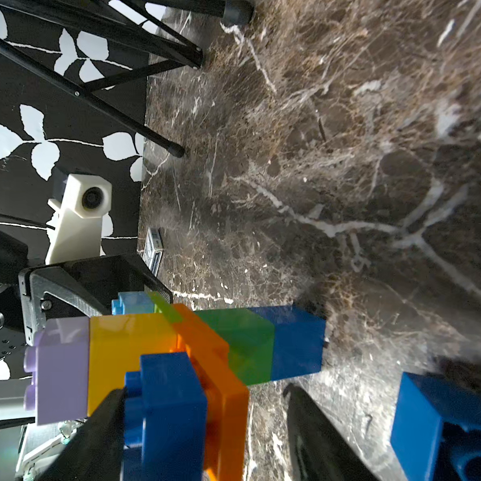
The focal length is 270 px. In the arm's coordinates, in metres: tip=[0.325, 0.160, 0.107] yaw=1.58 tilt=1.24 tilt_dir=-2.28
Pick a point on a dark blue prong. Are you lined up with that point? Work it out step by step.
Dark blue prong: pixel (167, 408)
Going straight down, the gripper lands at: (382, 375)
Offset right in the picture ≈ 0.011 m (measured parallel to the ground, though from here the point appears left of the landing spot)
Offset up in the picture ≈ 0.003 m
Picture right, in the arm's axes = (cos(yaw), sin(yaw)) = (cos(1.58), sin(1.58)) = (-0.009, 1.000)
Picture up, in the arm's axes = (-sin(yaw), cos(yaw)) = (-1.000, -0.009)
Move = offset right × picture right + offset up × picture up = 0.011 × (-0.009, 1.000) + 0.003 × (-1.000, -0.009) = (-0.003, 0.011) m
Goal = tip + move = (0.325, 0.160) + (-0.003, 0.011) = (0.322, 0.171) m
Distance to move = √((-0.003)² + 0.011²) = 0.011 m
Lined up (within 0.02 m)? 0.011 < 0.02, so yes
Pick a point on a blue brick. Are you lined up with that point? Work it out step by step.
Blue brick: pixel (475, 433)
Going straight down, the gripper lands at: (382, 375)
Offset right in the picture ≈ 0.040 m
Offset up in the picture ≈ -0.008 m
Picture right, in the arm's axes = (cos(yaw), sin(yaw)) = (cos(1.58), sin(1.58)) = (-0.009, 1.000)
Picture up, in the arm's axes = (-sin(yaw), cos(yaw)) = (-1.000, -0.009)
Move = offset right × picture right + offset up × picture up = 0.040 × (-0.009, 1.000) + (-0.008) × (-1.000, -0.009) = (0.008, 0.040) m
Goal = tip + move = (0.325, 0.160) + (0.008, 0.040) = (0.333, 0.200) m
Distance to move = √(0.008² + 0.040²) = 0.041 m
Lined up (within 0.02 m)? 0.041 ≥ 0.02, so no
